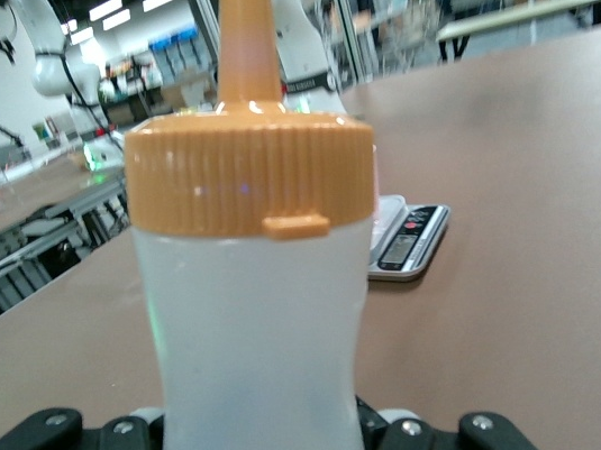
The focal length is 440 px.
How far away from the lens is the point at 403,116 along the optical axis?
41.61 inches

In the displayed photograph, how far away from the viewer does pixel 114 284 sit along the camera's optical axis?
66.2 cm

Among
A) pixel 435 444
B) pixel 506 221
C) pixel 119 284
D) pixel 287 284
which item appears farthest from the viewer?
pixel 119 284

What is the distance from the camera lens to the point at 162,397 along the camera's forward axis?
1.312 ft

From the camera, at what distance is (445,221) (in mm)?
493

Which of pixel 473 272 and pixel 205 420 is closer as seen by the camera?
pixel 205 420

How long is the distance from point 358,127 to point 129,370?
1.471ft

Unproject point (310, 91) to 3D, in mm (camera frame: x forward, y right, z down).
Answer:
(1091, 26, -335)

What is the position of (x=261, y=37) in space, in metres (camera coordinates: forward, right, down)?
(0.089, -0.008, -0.038)

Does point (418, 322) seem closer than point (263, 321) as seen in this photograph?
No

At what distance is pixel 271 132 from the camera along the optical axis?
0.248ft

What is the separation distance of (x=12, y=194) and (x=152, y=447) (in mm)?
2033

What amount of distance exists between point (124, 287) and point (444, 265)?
0.456 m

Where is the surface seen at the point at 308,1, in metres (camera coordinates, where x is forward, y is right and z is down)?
(1.037, 0.019, -0.535)

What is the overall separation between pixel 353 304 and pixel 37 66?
71.26 inches

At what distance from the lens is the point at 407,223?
0.509 metres

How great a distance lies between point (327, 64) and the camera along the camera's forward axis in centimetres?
106.7

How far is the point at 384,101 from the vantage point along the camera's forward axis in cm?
126.6

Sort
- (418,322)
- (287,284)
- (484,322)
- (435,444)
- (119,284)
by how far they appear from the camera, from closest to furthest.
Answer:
1. (287,284)
2. (435,444)
3. (484,322)
4. (418,322)
5. (119,284)

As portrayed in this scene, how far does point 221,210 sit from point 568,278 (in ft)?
1.289

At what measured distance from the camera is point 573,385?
28.2cm

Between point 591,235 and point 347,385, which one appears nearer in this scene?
point 347,385

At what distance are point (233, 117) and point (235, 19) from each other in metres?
0.024
